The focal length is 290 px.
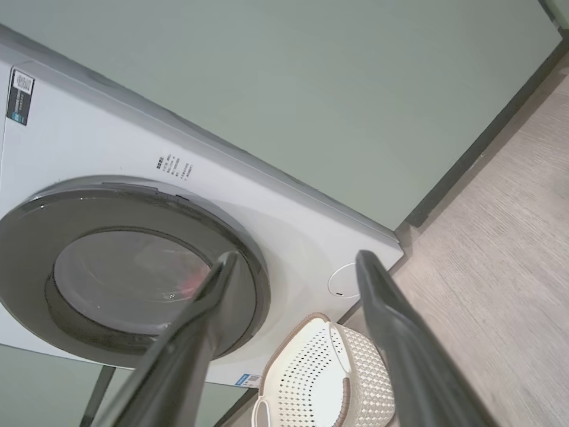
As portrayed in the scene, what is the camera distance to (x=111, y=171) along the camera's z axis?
0.464 m

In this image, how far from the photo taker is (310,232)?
57.3 centimetres

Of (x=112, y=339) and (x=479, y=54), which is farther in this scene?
(x=112, y=339)

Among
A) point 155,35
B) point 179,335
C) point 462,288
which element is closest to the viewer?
point 179,335

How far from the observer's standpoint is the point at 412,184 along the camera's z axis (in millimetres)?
562

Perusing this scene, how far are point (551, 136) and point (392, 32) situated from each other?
1.162ft

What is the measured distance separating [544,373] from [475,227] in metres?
0.277

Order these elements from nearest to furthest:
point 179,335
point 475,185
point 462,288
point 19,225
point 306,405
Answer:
1. point 179,335
2. point 19,225
3. point 462,288
4. point 475,185
5. point 306,405

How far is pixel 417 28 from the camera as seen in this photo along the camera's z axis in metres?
0.430

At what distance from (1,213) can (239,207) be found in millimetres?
385

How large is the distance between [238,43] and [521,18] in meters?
0.434

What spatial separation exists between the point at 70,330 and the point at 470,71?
899 millimetres

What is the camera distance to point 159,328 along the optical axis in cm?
67.8

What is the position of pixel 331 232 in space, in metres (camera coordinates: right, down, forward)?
(0.095, 0.038, 0.579)

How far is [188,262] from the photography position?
642 mm

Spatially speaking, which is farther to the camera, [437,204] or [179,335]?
[437,204]

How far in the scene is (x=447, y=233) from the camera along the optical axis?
0.606 meters

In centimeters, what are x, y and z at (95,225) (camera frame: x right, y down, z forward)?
(-31.1, 2.1, 48.6)

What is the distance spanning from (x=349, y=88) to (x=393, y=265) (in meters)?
0.422

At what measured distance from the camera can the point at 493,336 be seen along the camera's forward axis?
17.38 inches

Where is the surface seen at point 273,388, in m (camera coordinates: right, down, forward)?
(-0.028, 0.447, 0.707)

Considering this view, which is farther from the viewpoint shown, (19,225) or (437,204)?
(437,204)

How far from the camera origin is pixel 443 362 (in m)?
0.059
